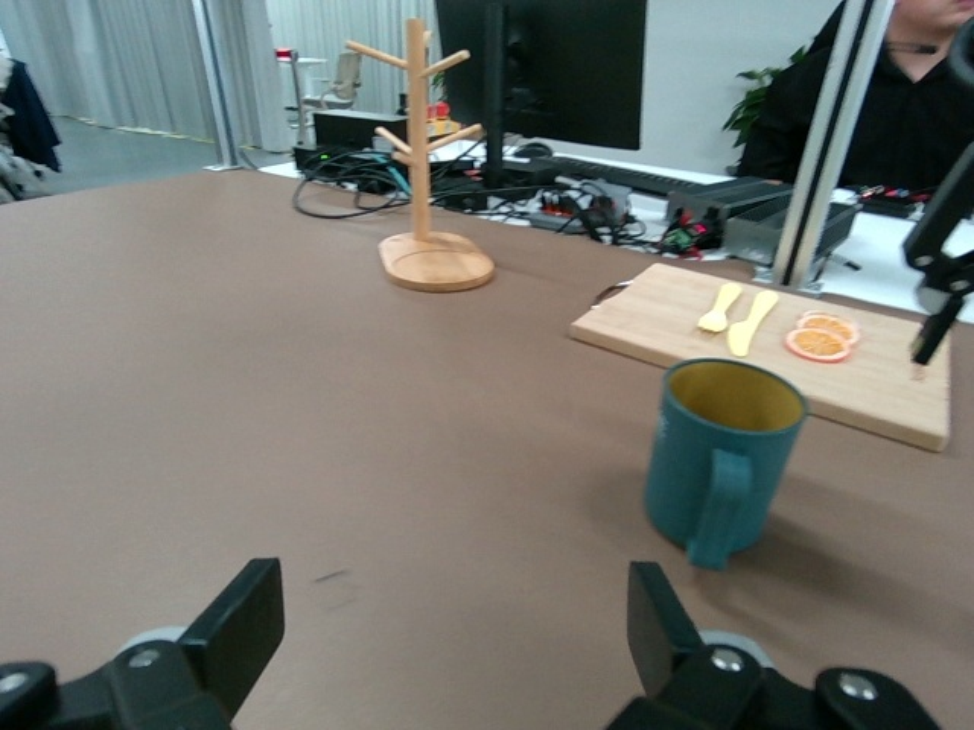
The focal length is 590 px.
Measure the gap from the fingertips to the cup at (723, 458). A rough figure will do. Spell it out.
Twenty centimetres.

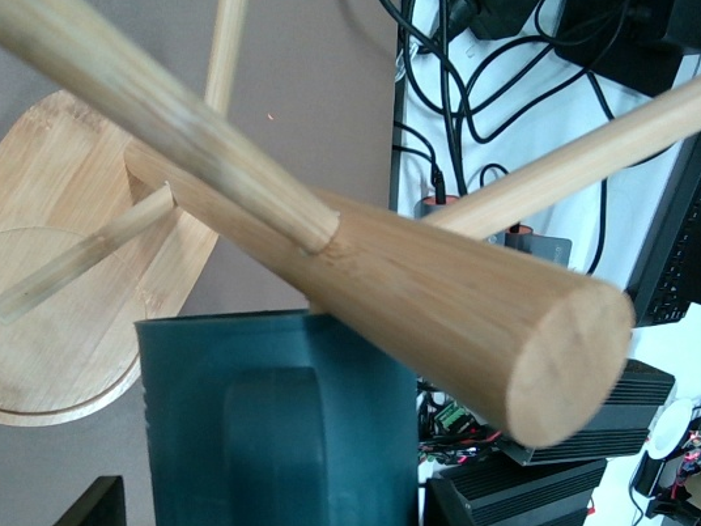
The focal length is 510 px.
Measure the gap from the fingertips to the peg rack at (407, 278). A rough figure will do. Spell it out.
Eleven centimetres.

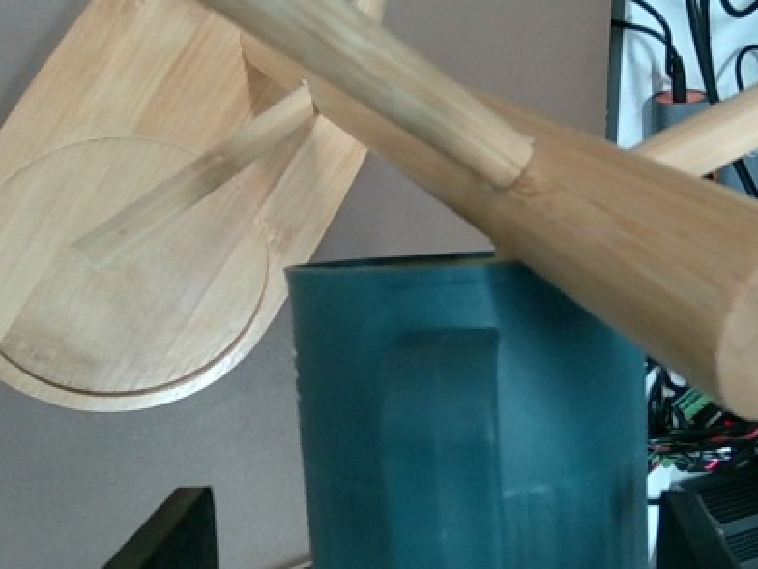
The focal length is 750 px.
Measure the gap from the fingertips to the cup at (497, 513). A rough figure will do. Spell it out.
Four centimetres.

